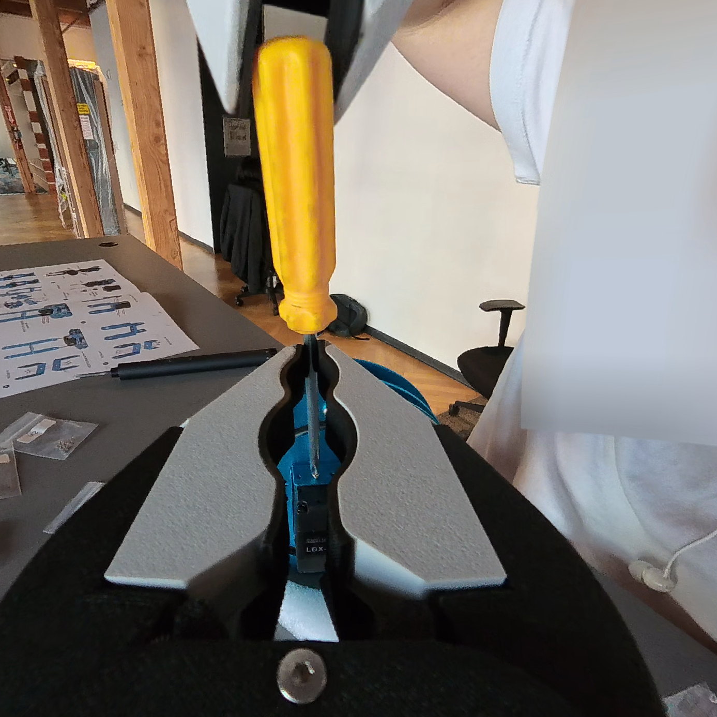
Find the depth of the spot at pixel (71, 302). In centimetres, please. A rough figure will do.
The depth is 49 cm.
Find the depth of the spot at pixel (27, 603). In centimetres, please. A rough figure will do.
The depth is 5 cm.
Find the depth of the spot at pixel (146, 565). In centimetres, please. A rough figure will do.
The depth is 6 cm.
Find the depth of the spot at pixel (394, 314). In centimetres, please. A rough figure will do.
The depth is 318 cm.
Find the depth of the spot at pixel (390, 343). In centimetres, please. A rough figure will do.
The depth is 331 cm.
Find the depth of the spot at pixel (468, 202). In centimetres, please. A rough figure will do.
The depth is 252 cm.
